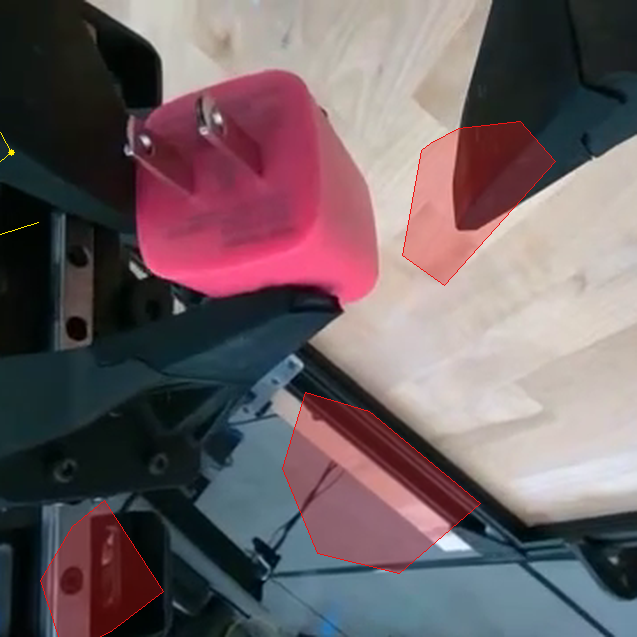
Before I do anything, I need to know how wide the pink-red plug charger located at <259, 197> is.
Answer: 42 millimeters
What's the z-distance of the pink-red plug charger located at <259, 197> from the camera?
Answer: 96 millimeters
